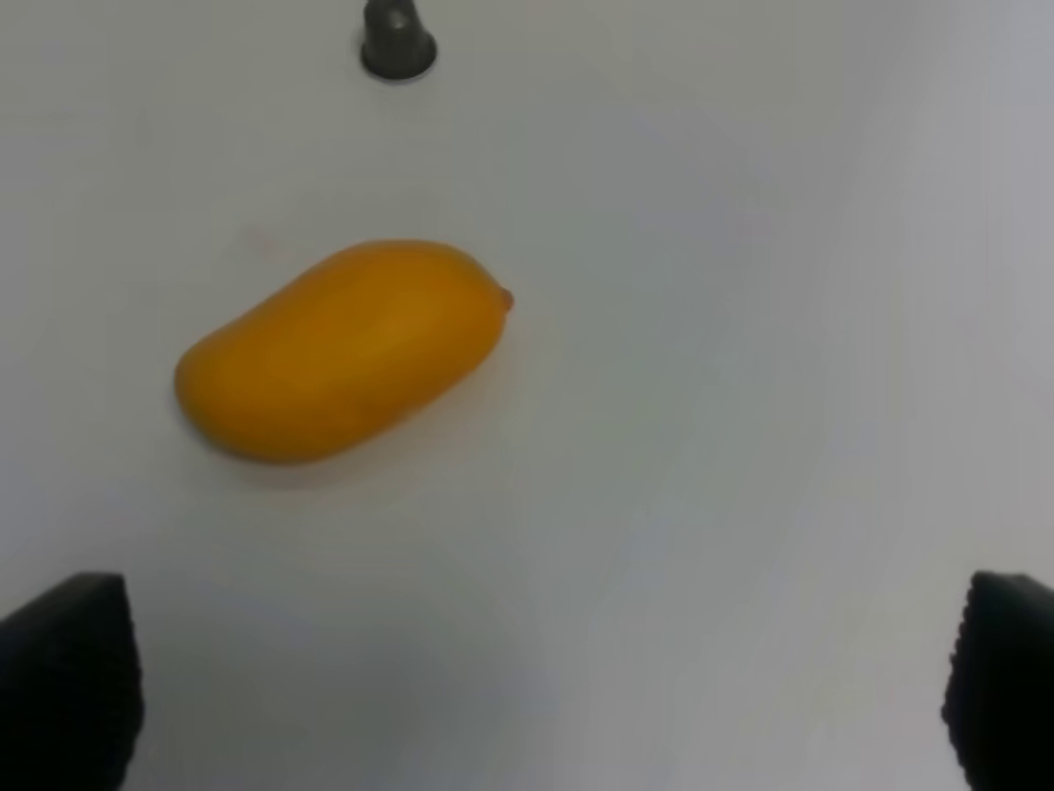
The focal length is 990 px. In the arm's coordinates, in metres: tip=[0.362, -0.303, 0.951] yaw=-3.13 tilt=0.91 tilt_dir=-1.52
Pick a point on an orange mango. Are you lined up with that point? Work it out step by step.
Orange mango: at (343, 346)
Where the gripper would land if lowered straight down: below the picture
Error right in the picture ≈ -0.075 m
Error up in the picture ≈ 0.152 m
Picture right, in the arm's axes = (cos(yaw), sin(yaw)) = (cos(-3.13), sin(-3.13)) = (-1.000, -0.012)
Picture up, in the arm's axes = (-sin(yaw), cos(yaw)) = (0.012, -1.000)
Move = error right × picture right + error up × picture up = -0.075 × (-1.000, -0.012) + 0.152 × (0.012, -1.000) = (0.077, -0.151) m
Target = tip + move = (0.362, -0.303) + (0.077, -0.151) = (0.439, -0.454) m
Length of the move = √(0.077² + (-0.151)²) = 0.169 m
Lined up (within 0.02 m)? 0.169 ≥ 0.02, so no
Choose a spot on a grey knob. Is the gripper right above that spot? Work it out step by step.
Grey knob: at (397, 40)
Where the gripper would land if lowered straight down: below the picture
Error right in the picture ≈ -0.068 m
Error up in the picture ≈ 0.327 m
Picture right, in the arm's axes = (cos(yaw), sin(yaw)) = (cos(-3.13), sin(-3.13)) = (-1.000, -0.012)
Picture up, in the arm's axes = (-sin(yaw), cos(yaw)) = (0.012, -1.000)
Move = error right × picture right + error up × picture up = -0.068 × (-1.000, -0.012) + 0.327 × (0.012, -1.000) = (0.072, -0.326) m
Target = tip + move = (0.362, -0.303) + (0.072, -0.326) = (0.434, -0.629) m
Length of the move = √(0.072² + (-0.326)²) = 0.334 m
Lined up (within 0.02 m)? 0.334 ≥ 0.02, so no
